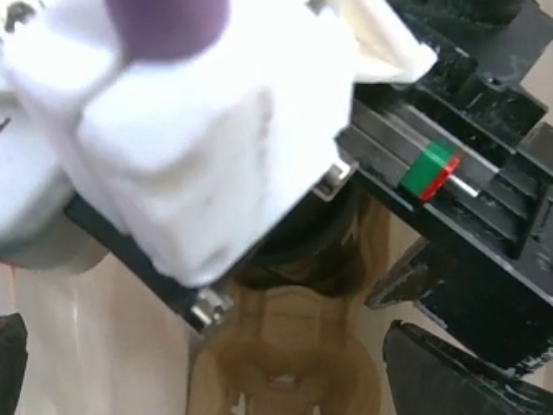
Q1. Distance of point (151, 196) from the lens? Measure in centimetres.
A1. 6.1 cm.

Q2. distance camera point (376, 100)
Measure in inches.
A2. 4.2 in.

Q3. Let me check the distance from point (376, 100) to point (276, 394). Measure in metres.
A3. 0.293 m.

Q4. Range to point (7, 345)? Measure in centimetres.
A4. 13.2 cm.

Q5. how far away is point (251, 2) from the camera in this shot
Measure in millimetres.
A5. 62 mm.

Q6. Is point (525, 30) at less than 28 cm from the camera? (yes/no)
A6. Yes.

